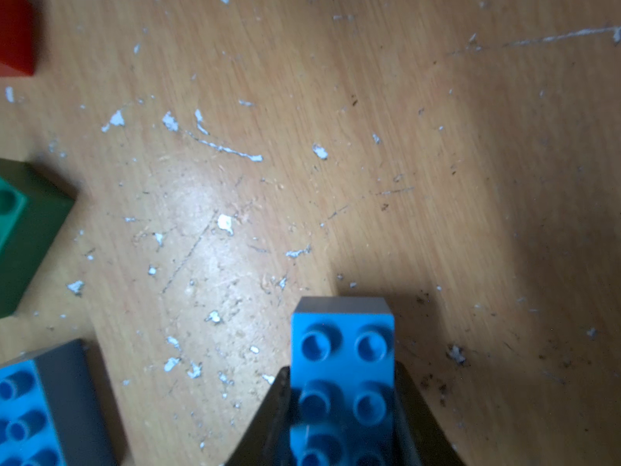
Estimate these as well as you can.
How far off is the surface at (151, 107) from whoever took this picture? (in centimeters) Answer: That's 13 centimeters.
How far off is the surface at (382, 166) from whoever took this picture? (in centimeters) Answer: That's 11 centimeters.
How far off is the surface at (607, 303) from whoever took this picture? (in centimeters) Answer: That's 10 centimeters.
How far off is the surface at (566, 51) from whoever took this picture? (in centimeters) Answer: That's 10 centimeters.
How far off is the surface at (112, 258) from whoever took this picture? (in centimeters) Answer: That's 13 centimeters.
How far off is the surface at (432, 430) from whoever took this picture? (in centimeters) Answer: That's 6 centimeters.
